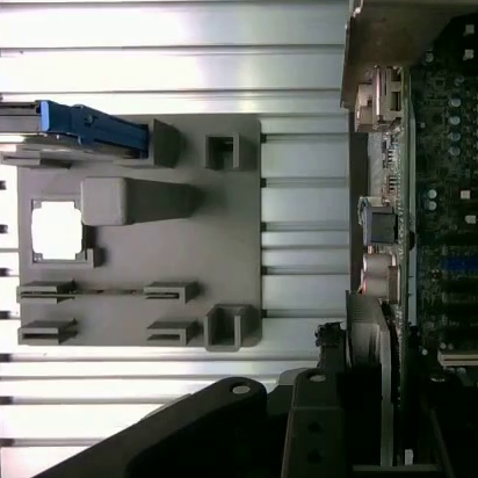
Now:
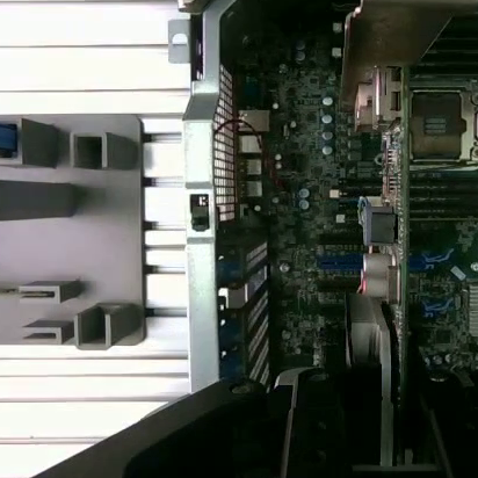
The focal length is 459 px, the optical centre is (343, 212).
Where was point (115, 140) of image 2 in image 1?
[241, 141]
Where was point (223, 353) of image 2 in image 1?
hidden
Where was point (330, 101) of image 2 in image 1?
[458, 102]
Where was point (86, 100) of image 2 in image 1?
[204, 100]
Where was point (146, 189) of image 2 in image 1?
[263, 190]
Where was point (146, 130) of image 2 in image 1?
[263, 131]
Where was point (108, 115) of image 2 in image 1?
[227, 115]
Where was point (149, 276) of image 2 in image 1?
[265, 277]
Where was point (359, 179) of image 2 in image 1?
out of view
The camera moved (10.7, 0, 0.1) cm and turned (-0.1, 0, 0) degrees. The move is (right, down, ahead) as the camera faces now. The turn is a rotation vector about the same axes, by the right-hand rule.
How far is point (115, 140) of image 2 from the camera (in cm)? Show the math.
Same point in image 1: (241, 141)
Lens distortion: small
Corrected for the turn = (241, 141) rotated by (0.1, 0, 0) degrees = (241, 140)
Shift in x = 241 - 115 = 126 px
Pixels from centre = 241 - 343 = -102 px
Depth = (focal length * move right - pixels from centre * move ahead) / shift = (459 * 10.7 - (-102) * 0.1) / 126 = (4911.3 - (-10.2)) / 126 = 4921.5 / 126 = 39.1 cm
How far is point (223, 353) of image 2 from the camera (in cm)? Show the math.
Same point in image 1: hidden, so can't triangulate
Depth by eye: about 28.5 cm
